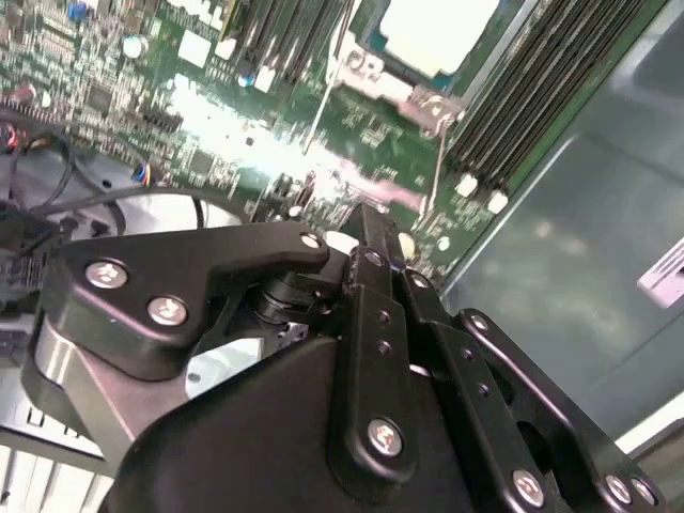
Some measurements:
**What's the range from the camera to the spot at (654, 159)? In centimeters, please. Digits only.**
16.7

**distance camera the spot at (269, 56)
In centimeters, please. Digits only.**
20.3

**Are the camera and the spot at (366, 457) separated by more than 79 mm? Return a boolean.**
false

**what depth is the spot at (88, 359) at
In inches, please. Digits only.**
2.6

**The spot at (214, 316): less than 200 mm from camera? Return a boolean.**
true

